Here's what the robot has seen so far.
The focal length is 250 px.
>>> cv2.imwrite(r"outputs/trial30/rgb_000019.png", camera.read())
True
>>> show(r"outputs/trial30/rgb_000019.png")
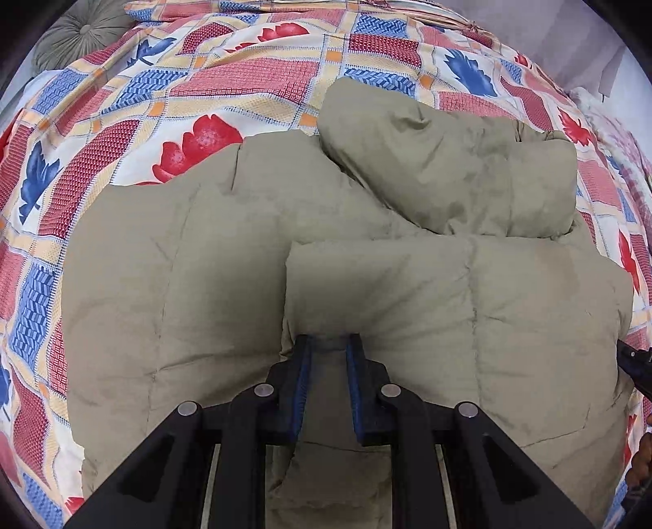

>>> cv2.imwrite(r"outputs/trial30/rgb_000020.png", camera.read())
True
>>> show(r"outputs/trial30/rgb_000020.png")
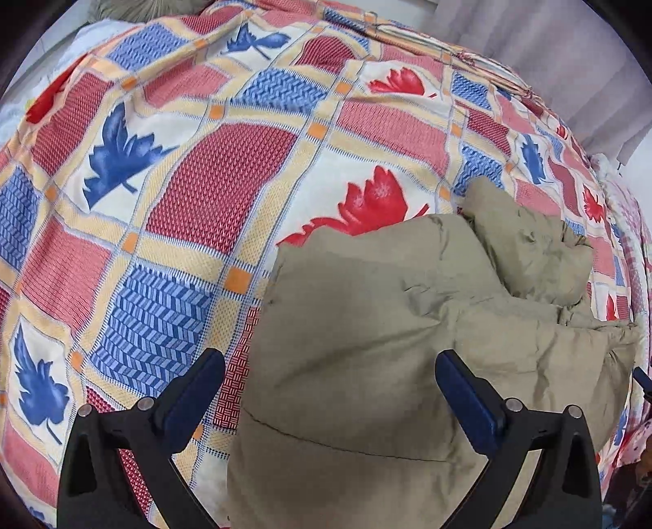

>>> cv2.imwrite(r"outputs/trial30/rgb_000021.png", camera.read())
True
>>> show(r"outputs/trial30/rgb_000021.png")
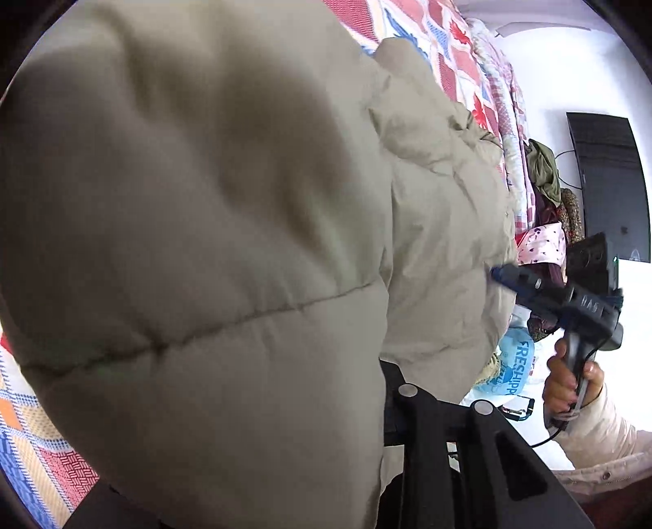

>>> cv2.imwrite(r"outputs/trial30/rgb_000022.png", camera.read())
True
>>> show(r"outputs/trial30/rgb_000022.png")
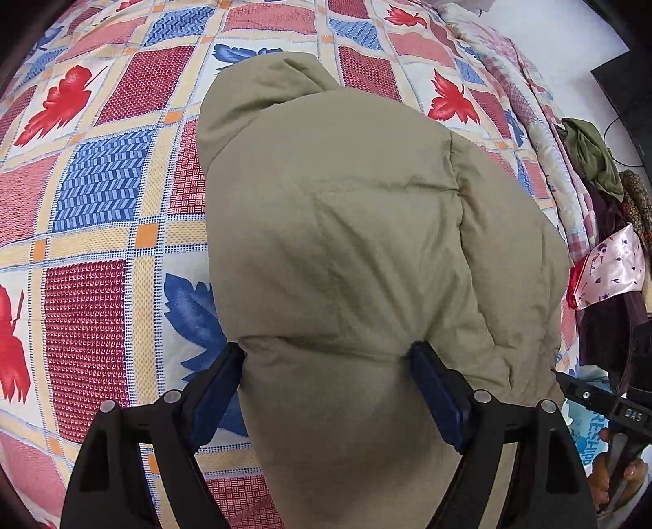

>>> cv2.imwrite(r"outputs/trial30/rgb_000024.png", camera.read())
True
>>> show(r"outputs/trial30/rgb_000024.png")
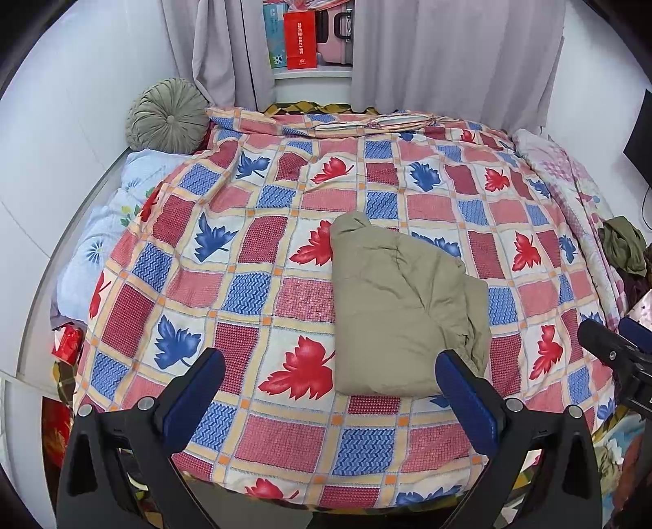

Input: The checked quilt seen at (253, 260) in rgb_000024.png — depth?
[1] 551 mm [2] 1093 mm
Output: [1] 551 mm
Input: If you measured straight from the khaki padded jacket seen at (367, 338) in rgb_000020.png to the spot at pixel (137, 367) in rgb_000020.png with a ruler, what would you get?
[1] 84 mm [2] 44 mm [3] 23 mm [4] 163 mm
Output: [4] 163 mm
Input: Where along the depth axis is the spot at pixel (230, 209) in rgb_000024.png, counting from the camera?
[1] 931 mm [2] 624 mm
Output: [2] 624 mm
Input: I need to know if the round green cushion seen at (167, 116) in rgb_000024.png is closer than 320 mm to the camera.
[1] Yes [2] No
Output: [2] No
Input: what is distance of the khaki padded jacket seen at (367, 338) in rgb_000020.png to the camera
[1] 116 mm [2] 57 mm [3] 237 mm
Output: [1] 116 mm
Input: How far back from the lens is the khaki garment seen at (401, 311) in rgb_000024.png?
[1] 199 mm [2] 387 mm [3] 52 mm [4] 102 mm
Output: [2] 387 mm
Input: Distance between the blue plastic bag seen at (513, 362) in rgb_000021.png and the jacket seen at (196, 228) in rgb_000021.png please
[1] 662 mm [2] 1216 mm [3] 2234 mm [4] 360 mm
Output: [2] 1216 mm
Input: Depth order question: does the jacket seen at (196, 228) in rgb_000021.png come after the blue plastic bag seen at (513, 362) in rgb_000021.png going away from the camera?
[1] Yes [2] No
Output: [2] No
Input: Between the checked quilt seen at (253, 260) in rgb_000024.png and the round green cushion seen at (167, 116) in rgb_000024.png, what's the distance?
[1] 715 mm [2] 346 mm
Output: [1] 715 mm
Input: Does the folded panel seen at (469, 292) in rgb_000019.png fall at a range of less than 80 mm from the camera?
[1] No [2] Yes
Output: [1] No
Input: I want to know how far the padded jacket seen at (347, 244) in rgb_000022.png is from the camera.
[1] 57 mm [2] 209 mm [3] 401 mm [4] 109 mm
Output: [4] 109 mm
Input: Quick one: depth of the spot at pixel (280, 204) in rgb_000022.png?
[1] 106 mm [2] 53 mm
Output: [1] 106 mm
